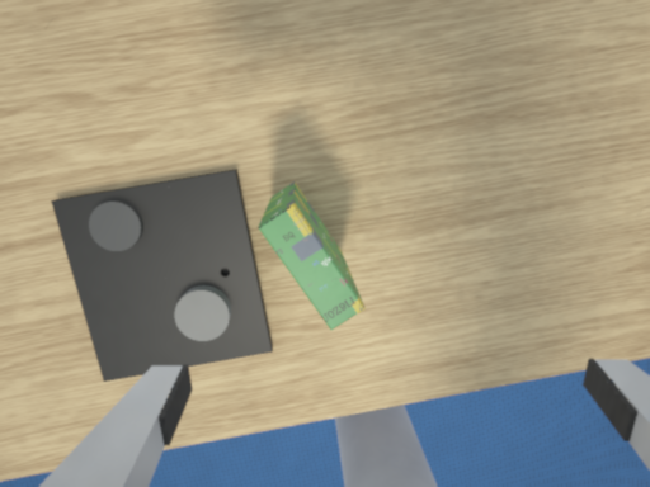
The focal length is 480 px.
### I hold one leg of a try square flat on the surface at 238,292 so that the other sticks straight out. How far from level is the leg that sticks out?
about 90°

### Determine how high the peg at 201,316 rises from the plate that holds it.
about 1.1 cm

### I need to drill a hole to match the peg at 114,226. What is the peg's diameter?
about 3.3 cm

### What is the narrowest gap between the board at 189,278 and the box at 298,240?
about 1.9 cm

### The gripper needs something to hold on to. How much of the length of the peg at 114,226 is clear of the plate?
about 0.6 cm

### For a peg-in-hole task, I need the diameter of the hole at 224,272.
about 0.7 cm

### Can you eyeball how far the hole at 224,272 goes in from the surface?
about 1.0 cm

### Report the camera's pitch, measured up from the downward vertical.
about 13°

